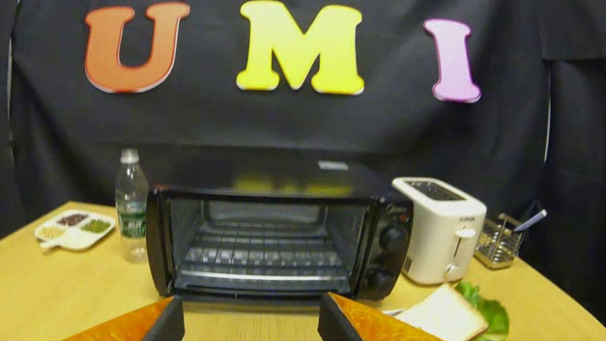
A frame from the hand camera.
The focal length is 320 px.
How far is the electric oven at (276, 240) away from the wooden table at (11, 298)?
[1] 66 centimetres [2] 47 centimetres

[2] 47 centimetres

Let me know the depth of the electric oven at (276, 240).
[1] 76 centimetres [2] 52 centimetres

[2] 52 centimetres

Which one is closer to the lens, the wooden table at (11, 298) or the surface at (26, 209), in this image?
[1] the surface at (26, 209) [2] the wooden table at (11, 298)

[2] the wooden table at (11, 298)

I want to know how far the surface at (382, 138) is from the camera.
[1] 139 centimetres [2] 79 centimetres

[2] 79 centimetres

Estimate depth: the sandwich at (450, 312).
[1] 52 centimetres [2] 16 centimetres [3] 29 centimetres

[3] 29 centimetres

